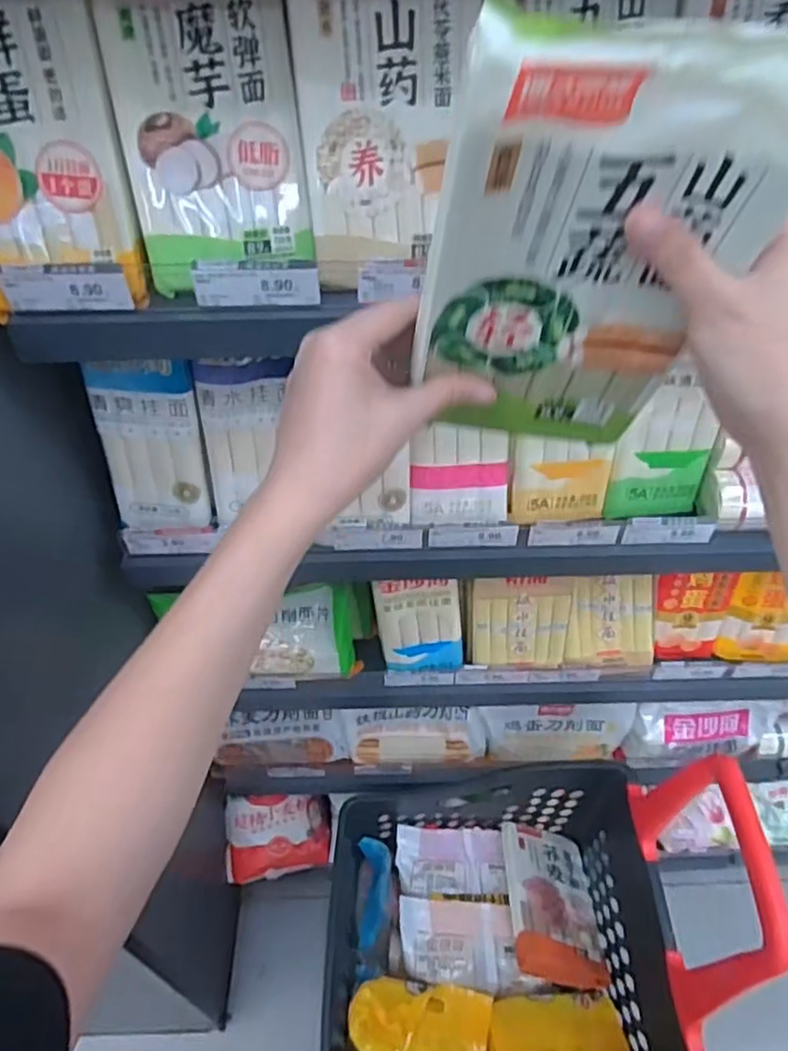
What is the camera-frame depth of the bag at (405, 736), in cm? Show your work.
Edges: (345, 736), (485, 734)
Physical size across the line of sight ≈ 25.1 cm
Size in pixels = √((485 - 345)² + (736 - 734)²) = 140 px
Focal length ≈ 670 px
Distance = focal length · physical size / size in pixels = 670 · 25.1 / 140 = 120.1 cm
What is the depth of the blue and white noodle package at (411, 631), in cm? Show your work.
Edges: (417, 579), (417, 671)
Physical size across the line of sight ≈ 12.7 cm
Size in pixels = 671 - 579 = 92 px
Distance = focal length · physical size / size in pixels = 670 · 12.7 / 92 = 92.5 cm
